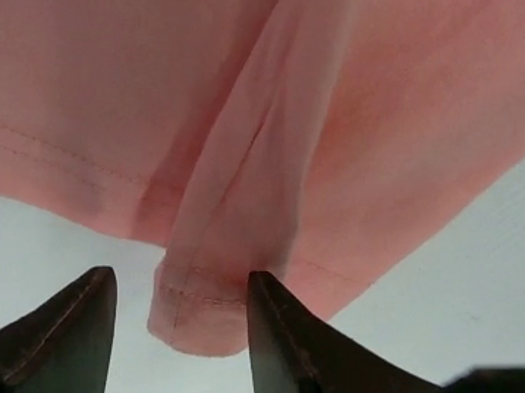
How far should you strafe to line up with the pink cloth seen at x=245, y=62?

Right: 0.6 inches

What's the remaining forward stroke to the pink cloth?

Roughly 1.2 inches

